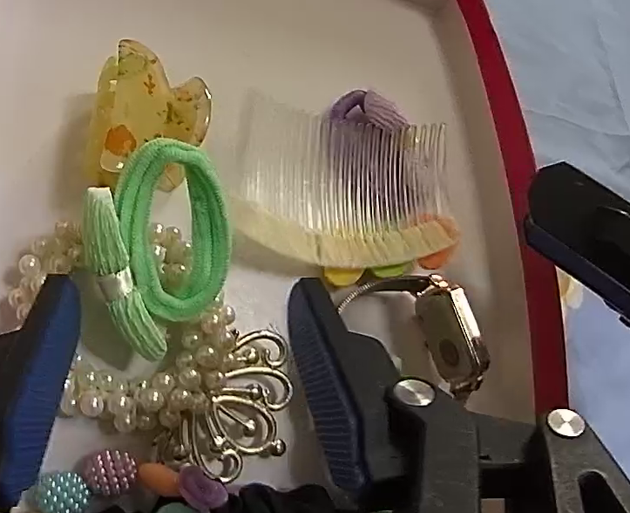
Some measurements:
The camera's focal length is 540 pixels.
Is the spot at pixel (472, 228) in front of the spot at pixel (409, 268), as seen from the camera?
(A) No
(B) Yes
A
Now determine: the spot at pixel (308, 132) or the spot at pixel (152, 249), which is farther from the camera?
(A) the spot at pixel (308, 132)
(B) the spot at pixel (152, 249)
A
Is the spot at pixel (451, 105) less than 7.4 inches from the camera?
(A) Yes
(B) No
B
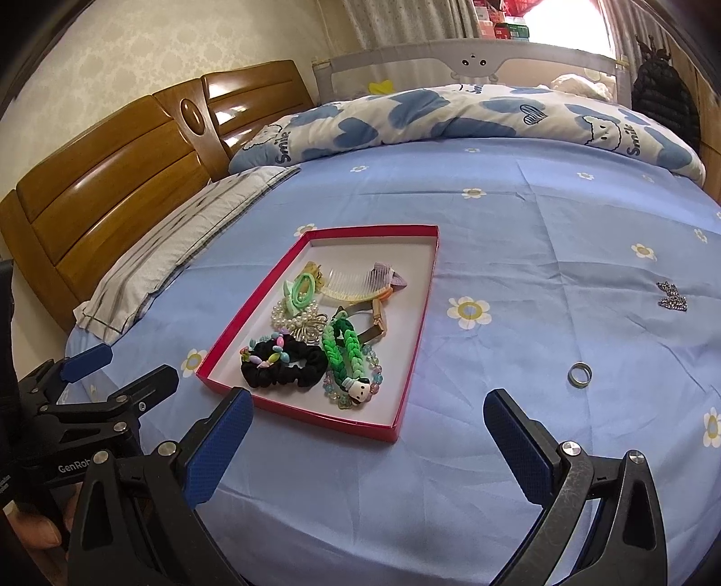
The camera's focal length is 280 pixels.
Is the spot at pixel (175, 246) in front of the spot at pixel (506, 310), as seen from the camera?
(A) No
(B) Yes
A
Now determine: the spot at pixel (299, 281) or the spot at pixel (230, 289), which is farther from the camera?
(A) the spot at pixel (230, 289)
(B) the spot at pixel (299, 281)
A
Is the spot at pixel (282, 115) less than 20 inches from the camera?
(A) No
(B) Yes
A
